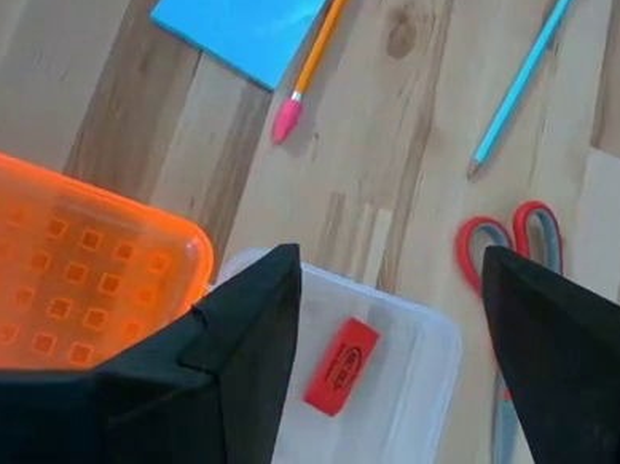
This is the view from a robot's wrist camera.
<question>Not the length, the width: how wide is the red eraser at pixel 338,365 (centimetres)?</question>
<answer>2.2 cm</answer>
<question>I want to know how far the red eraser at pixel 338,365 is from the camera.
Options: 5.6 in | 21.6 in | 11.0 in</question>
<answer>11.0 in</answer>
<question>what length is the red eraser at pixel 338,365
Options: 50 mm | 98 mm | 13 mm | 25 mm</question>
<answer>50 mm</answer>
